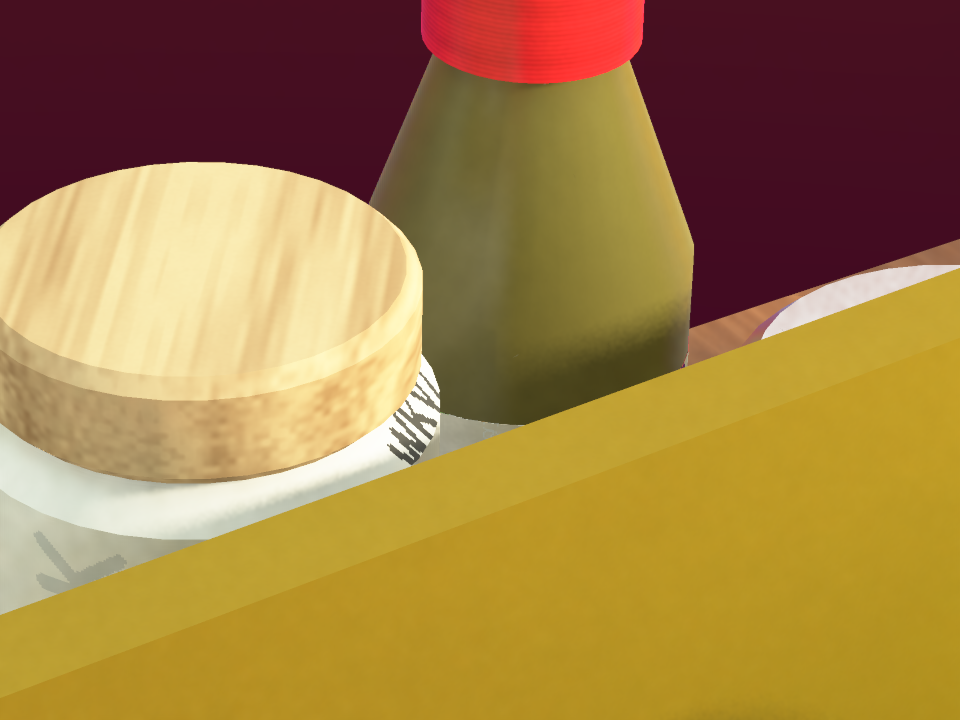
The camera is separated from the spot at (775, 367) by 41.4 cm.
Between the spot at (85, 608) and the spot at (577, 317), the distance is 10.4 cm.
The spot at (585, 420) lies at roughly 40.3 cm from the camera.
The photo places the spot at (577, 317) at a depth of 44.9 cm.
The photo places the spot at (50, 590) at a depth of 40.4 cm.
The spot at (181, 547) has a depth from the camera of 39.5 cm.
